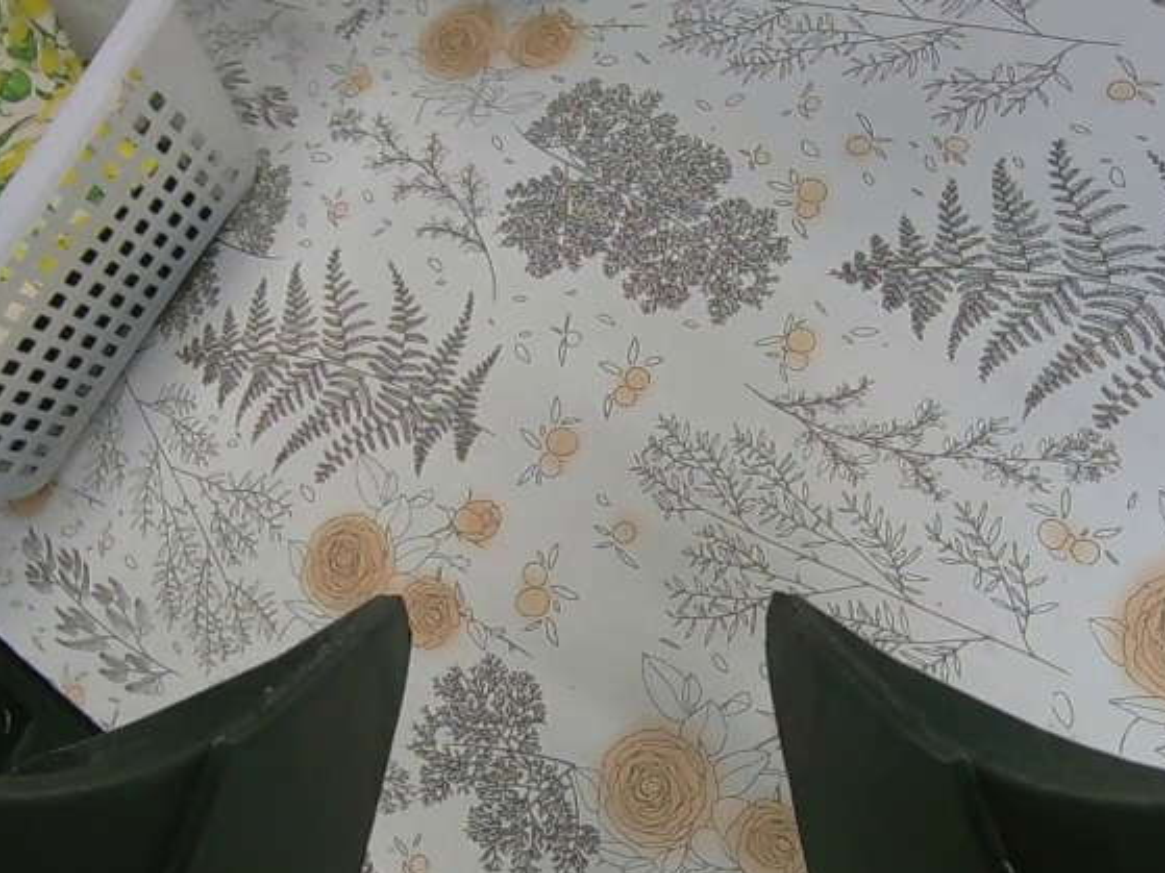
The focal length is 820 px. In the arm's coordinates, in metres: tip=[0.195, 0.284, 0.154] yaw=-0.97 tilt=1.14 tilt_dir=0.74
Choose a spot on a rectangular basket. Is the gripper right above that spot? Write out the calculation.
Rectangular basket: at (61, 282)
Where the gripper would land: (703, 663)
Offset right in the picture ≈ -0.228 m
Offset up in the picture ≈ 0.139 m
Picture right, in the arm's axes = (cos(yaw), sin(yaw)) = (cos(-0.97), sin(-0.97)) = (0.565, -0.825)
Picture up, in the arm's axes = (-sin(yaw), cos(yaw)) = (0.825, 0.565)
Move = offset right * picture right + offset up * picture up = -0.228 * (0.565, -0.825) + 0.139 * (0.825, 0.565) = (-0.014, 0.267) m
Target = tip + move = (0.195, 0.284) + (-0.014, 0.267) = (0.181, 0.551) m
Distance to move = sqrt((-0.014)^2 + 0.267^2) = 0.267 m
Lined up (within 0.02 m)? 0.267 >= 0.02, so no
